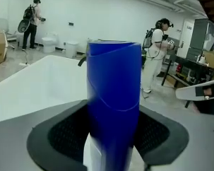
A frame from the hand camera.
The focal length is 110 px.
Question: Does the spot at column 147, row 88 appear deeper in the image than the spot at column 107, row 2? Format: JSON
Answer: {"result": false}

Question: Of the two, the spot at column 182, row 73 and the spot at column 52, row 49, which is closest to the camera? Format: JSON
Answer: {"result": "spot at column 182, row 73"}

Question: dist the spot at column 107, row 2 to the spot at column 24, row 8 in feet? Format: JSON
Answer: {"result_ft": 10.7}

Question: Am I right that the spot at column 123, row 33 is closer to the camera than the spot at column 37, row 50, or not? Format: JSON
Answer: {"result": false}

Question: Does the gap between the lens and the spot at column 24, row 8 exceed 4.9 ft? Format: JSON
Answer: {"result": true}

Question: Tell me the distance between the spot at column 182, row 73 and the spot at column 52, row 49. In feet, please. Format: JSON
Answer: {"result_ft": 13.1}

